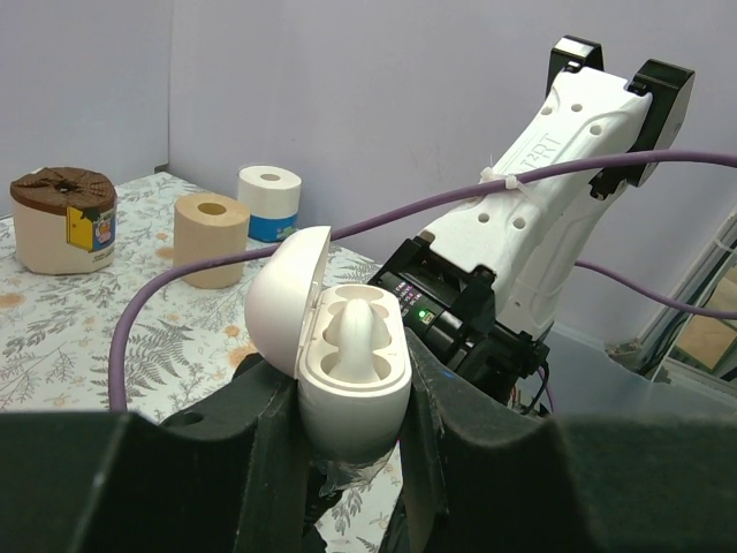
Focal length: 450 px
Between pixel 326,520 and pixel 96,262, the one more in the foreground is pixel 326,520.
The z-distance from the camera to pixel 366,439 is 9 centimetres.
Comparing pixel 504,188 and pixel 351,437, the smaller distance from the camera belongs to pixel 351,437.
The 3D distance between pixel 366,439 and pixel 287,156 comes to 87 centimetres.
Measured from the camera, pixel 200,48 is 88 centimetres away.
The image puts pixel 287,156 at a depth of 90 centimetres.
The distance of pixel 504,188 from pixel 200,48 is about 82 centimetres.
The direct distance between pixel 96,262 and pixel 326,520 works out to 47 centimetres.
